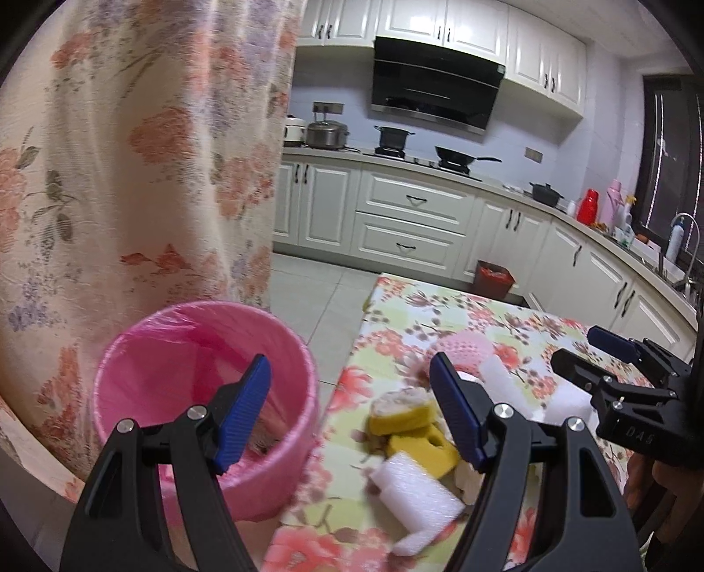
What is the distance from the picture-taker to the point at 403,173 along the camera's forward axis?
1530mm

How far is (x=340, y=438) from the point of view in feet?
0.849

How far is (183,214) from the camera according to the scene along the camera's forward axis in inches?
10.83

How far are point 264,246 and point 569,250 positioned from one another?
1605mm

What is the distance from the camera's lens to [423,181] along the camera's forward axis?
5.008 ft

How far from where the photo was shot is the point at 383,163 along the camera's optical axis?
1.507 metres

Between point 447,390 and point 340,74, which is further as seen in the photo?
point 340,74

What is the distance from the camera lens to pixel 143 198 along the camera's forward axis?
9.00 inches

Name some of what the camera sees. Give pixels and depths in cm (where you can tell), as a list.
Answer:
- pink foam net (467, 350)
- flowered curtain (132, 176): 20.7 cm
- pink bin (207, 396)
- bench (440, 308): 50.5 cm

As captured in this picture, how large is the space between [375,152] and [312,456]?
1.810 m

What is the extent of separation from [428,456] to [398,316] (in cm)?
27.1

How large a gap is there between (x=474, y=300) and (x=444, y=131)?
1809 mm

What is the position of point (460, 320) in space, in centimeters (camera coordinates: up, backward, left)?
(-5.8, -47.6, -20.6)

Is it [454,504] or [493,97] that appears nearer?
[454,504]

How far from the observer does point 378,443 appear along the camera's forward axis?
257 mm

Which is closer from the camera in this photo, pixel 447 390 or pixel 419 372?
pixel 447 390

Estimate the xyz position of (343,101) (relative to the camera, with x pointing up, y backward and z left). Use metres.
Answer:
(1.515, -1.804, 0.051)

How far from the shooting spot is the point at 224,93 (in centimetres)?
29.5
